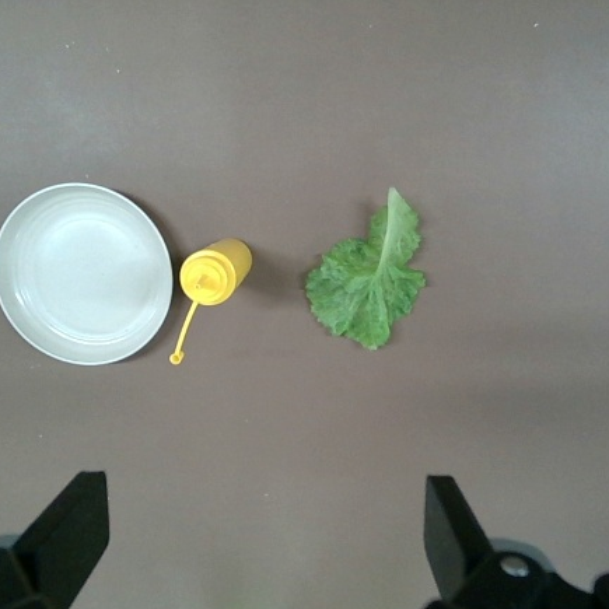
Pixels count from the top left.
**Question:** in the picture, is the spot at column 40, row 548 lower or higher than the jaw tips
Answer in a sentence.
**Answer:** In the picture, the spot at column 40, row 548 appears lower than the jaw tips.

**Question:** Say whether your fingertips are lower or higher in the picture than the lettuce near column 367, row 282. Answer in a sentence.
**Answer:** In the picture, the fingertips appear lower than the lettuce near column 367, row 282.

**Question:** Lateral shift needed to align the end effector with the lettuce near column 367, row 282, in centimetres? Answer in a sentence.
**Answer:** The lateral offset of the lettuce near column 367, row 282 from the gripper fingertips is 7.8 cm right.

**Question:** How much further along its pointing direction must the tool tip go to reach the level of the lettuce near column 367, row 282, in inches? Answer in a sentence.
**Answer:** In the pointing direction, the distance still to close between the jaws and the lettuce near column 367, row 282 is 16.3 in.

